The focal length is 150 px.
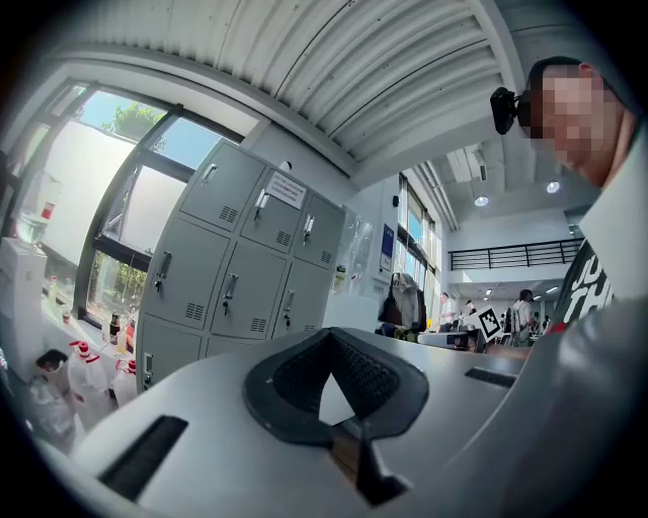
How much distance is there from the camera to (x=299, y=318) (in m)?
0.80

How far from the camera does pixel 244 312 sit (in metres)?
0.63

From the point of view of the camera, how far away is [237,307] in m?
0.62

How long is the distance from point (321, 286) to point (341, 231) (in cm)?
40.7

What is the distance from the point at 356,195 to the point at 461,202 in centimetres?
511.7

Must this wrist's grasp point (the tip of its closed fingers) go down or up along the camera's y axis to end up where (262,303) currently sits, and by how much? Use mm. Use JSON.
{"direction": "down", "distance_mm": 171}

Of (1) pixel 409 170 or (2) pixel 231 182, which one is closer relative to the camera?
(2) pixel 231 182

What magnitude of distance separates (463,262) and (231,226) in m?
7.18

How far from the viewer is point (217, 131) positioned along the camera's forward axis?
1.12 meters

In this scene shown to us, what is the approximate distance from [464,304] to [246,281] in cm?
712.7

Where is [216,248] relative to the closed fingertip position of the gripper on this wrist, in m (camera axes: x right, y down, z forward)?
(-0.485, -0.089, 0.473)

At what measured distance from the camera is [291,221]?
2.678 ft

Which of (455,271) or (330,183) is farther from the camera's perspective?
(455,271)

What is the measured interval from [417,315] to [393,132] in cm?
254.4

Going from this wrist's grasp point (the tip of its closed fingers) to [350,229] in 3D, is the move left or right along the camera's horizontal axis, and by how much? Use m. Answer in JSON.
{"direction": "right", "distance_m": 0.199}

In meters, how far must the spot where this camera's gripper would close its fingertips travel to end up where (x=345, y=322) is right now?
0.91

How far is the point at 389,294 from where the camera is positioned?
2.21m

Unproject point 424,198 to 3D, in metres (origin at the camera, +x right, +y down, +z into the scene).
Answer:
(3.250, -1.908, 4.375)

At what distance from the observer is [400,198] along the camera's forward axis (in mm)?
3439

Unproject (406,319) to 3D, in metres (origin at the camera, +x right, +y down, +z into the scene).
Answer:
(1.270, 0.994, 2.163)

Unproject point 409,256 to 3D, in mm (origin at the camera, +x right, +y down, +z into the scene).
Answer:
(2037, -1, 3475)

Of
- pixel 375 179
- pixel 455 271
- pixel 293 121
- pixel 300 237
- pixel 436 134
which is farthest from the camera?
pixel 455 271

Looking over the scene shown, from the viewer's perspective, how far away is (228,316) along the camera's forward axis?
1.925 ft

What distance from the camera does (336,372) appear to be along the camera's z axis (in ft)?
0.31

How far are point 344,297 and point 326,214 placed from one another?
54.4cm

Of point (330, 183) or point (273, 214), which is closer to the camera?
point (273, 214)

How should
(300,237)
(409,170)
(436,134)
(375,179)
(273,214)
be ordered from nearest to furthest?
1. (273,214)
2. (300,237)
3. (436,134)
4. (375,179)
5. (409,170)
